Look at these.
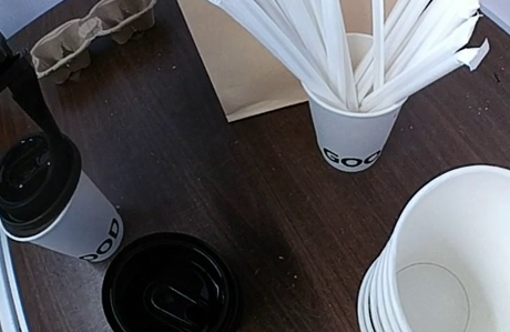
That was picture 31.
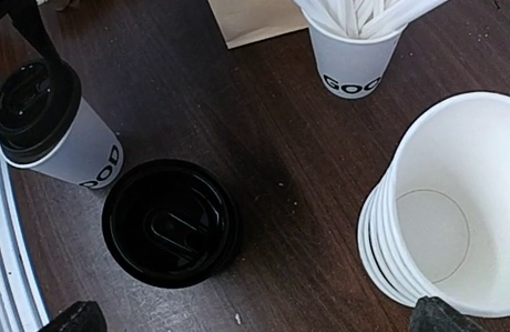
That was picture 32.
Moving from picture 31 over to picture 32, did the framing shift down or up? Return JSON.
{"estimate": "down"}
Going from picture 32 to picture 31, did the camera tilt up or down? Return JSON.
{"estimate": "up"}
